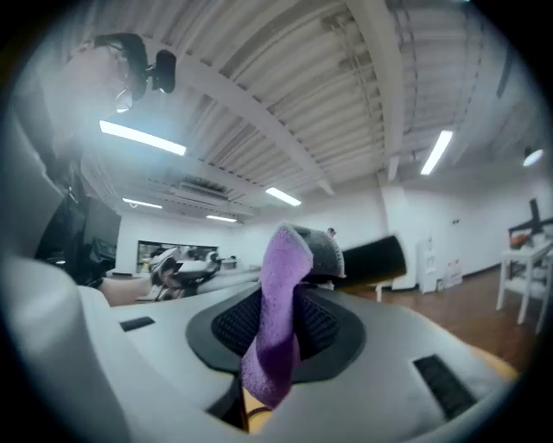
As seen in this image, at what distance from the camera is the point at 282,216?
15.844 feet

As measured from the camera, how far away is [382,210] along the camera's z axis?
9.276ft

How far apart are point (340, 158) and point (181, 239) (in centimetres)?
596.3

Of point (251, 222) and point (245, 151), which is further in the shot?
point (251, 222)

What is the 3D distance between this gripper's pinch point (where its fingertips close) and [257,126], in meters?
1.841

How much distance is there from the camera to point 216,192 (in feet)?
11.744

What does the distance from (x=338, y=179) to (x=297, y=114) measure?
7.817 ft

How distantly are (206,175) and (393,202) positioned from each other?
4399 mm

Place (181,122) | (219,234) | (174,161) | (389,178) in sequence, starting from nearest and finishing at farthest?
(181,122)
(174,161)
(389,178)
(219,234)

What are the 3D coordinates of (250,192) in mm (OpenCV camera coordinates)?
(-736, -694, 3499)

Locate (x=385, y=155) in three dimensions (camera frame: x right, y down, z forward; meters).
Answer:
(2.281, -1.305, 2.083)

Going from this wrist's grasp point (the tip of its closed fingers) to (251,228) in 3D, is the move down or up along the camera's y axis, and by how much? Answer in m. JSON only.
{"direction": "down", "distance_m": 0.449}

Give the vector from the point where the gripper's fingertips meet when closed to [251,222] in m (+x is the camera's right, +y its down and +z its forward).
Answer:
(-1.176, 0.182, 5.758)

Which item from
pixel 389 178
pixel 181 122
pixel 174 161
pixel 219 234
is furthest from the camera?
pixel 219 234

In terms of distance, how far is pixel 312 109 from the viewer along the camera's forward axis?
1.494 meters

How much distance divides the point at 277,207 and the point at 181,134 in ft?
12.717

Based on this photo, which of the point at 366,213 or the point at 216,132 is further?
the point at 366,213

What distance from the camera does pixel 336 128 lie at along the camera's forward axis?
1.792 m

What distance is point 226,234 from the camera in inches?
238.10

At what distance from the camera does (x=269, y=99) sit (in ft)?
4.448

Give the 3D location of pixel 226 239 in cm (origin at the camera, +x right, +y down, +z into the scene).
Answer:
(-243.3, 105.0, 603.3)

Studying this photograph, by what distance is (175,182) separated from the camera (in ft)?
9.889

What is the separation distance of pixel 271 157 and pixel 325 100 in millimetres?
1469

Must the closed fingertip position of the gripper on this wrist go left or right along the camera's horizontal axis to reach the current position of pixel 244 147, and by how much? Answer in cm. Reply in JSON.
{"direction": "left", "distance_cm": 60.2}

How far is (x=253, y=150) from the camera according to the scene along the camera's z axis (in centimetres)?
229.5

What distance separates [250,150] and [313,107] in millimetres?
1339
